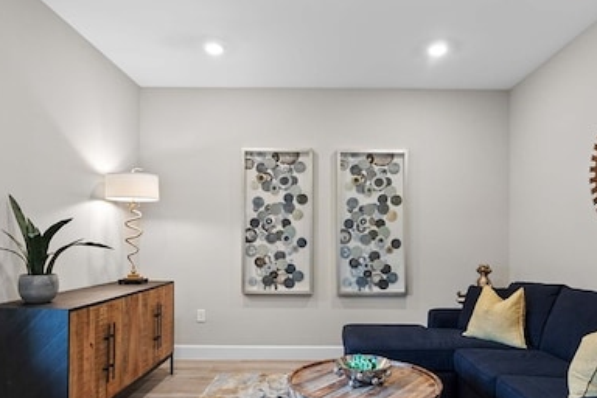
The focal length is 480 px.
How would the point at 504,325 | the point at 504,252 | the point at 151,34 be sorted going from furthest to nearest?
the point at 504,252, the point at 151,34, the point at 504,325

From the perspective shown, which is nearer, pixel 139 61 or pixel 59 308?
pixel 59 308

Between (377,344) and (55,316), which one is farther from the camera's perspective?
(377,344)

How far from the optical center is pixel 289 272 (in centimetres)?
459

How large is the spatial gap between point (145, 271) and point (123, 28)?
7.26 ft

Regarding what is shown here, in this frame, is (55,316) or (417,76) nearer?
(55,316)

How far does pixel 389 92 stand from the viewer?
473 cm

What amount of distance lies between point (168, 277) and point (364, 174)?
7.04ft

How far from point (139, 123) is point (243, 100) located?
1.03 meters

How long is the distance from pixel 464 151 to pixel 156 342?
3.28 m

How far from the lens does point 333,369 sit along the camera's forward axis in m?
2.56

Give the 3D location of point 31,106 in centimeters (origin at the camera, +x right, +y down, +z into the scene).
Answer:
(-163, -56, 324)

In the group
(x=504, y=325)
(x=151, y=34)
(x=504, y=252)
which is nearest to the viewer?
(x=504, y=325)

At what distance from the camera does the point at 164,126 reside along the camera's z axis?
4919 mm

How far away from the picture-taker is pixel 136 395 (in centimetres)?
364

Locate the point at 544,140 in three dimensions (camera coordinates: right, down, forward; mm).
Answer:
(2061, -485, 3841)

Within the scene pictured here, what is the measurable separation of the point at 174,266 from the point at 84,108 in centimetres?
164

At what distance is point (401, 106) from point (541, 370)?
2.92 meters

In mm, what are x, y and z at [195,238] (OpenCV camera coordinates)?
(-985, 402, 4770)

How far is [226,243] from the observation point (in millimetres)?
4732

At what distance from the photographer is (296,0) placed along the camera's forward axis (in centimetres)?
312

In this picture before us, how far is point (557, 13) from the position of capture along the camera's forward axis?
10.1 ft

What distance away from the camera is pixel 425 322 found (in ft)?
14.7
